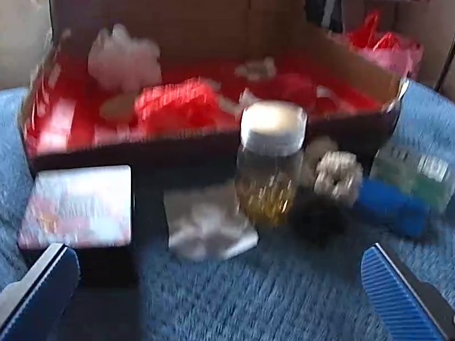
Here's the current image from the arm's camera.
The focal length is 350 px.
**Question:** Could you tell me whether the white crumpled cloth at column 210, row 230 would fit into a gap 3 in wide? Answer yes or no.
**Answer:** Yes

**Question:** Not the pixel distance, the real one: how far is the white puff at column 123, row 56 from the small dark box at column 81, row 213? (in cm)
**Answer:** About 23.7 cm, straight-line.

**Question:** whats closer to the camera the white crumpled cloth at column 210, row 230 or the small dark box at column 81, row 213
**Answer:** The small dark box is nearer.

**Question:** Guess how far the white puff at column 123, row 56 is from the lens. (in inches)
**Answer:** 14.8 in.

